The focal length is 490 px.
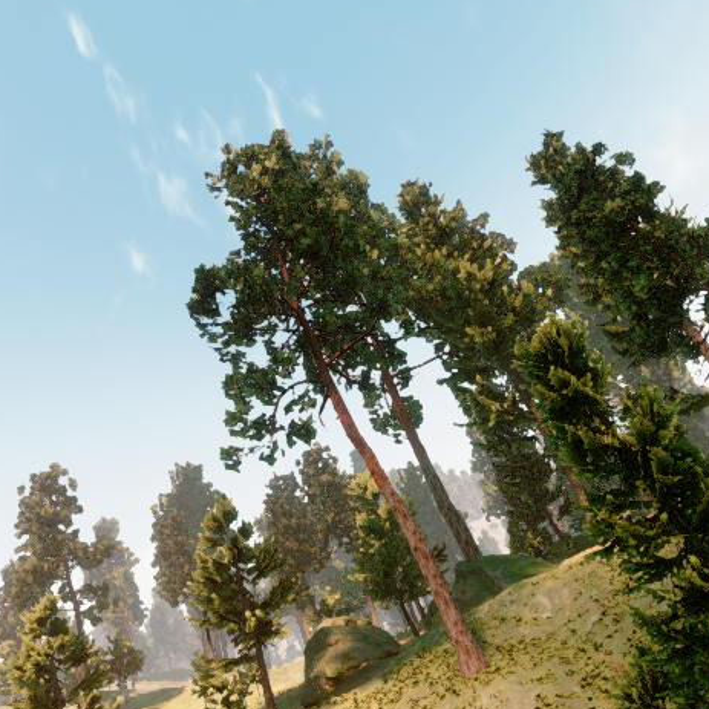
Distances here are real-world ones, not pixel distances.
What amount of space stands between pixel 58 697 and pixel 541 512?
52.7 meters

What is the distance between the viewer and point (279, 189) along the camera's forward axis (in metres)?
47.5

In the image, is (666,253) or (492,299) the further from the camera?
(492,299)

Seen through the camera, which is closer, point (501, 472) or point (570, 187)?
point (570, 187)

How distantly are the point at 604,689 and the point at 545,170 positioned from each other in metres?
50.2

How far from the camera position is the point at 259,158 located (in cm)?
4886

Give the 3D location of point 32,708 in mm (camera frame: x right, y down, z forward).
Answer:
(-23230, 25571, 33455)

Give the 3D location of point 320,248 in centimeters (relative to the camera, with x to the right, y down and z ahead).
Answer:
(-279, -875, 4230)

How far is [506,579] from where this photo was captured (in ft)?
129

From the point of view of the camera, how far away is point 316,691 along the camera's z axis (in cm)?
3262

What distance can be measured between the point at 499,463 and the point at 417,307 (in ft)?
73.5

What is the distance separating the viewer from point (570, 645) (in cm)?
2658

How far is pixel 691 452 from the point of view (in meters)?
11.5

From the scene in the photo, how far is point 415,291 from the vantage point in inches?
2110

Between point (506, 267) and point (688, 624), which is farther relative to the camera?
point (506, 267)

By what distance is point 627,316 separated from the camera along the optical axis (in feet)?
84.8

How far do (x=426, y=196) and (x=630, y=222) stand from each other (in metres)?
43.0

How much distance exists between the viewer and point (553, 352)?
489 inches

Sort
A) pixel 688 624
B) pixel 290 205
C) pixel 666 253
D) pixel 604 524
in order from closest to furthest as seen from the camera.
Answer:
pixel 688 624 → pixel 604 524 → pixel 666 253 → pixel 290 205

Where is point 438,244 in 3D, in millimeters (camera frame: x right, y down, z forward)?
(10282, -13161, 60800)

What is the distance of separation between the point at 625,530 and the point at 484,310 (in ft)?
141

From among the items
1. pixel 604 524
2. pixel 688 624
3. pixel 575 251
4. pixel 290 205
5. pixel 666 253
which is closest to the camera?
pixel 688 624

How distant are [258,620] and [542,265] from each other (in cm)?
5303
